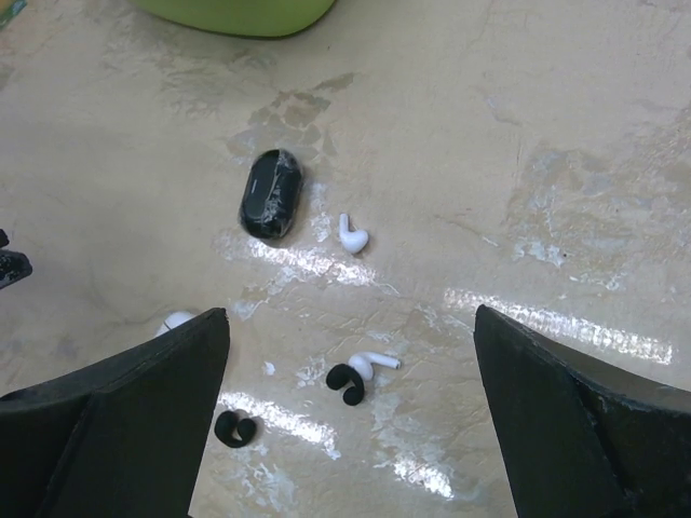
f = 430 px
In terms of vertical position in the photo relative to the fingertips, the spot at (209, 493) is further down.
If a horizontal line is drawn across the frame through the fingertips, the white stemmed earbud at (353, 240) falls above it.
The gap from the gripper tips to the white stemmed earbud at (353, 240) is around 137 millimeters.
